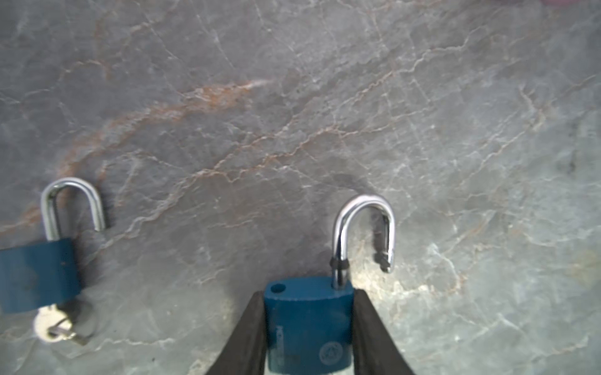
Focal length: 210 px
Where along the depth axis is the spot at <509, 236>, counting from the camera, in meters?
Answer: The spot at <509, 236> sits about 0.108m away.
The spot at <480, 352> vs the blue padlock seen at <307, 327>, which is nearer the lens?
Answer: the blue padlock seen at <307, 327>
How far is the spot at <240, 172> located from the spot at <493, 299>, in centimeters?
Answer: It comes to 14.2cm.
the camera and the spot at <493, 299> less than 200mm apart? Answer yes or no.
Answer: Yes.
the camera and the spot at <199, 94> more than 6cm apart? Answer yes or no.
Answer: Yes.
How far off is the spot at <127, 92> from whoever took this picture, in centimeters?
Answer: Its depth is about 9.4cm.
